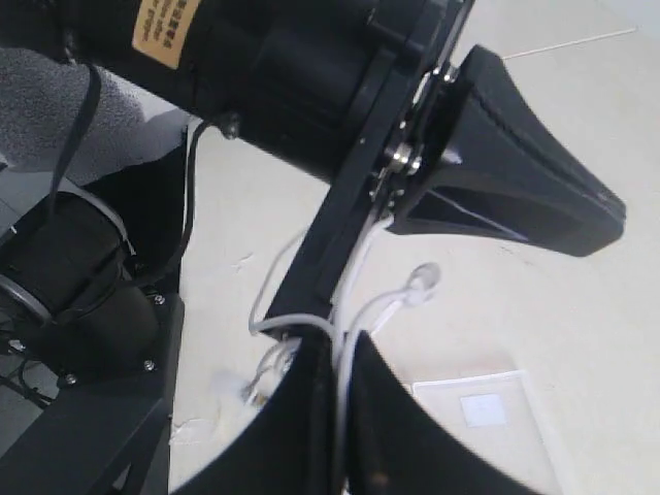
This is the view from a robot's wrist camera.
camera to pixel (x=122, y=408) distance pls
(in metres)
About 0.439 m
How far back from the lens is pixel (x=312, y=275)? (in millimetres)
About 125 mm
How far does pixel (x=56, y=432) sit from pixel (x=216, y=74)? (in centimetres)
About 42.5 cm
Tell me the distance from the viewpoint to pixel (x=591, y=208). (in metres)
About 0.141 m
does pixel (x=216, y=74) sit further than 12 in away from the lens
No
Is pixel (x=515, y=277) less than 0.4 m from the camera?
No
